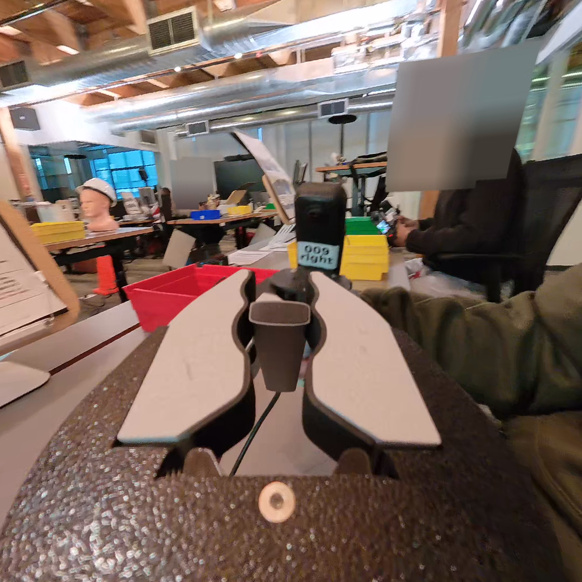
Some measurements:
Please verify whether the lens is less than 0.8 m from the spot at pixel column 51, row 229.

no

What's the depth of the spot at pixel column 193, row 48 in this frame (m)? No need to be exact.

3.40 m

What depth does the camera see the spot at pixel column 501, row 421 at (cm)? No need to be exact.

35 cm

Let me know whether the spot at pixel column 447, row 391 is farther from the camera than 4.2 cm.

yes

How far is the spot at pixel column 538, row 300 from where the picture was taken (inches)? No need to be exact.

13 in

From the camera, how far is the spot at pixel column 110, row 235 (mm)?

1911 mm

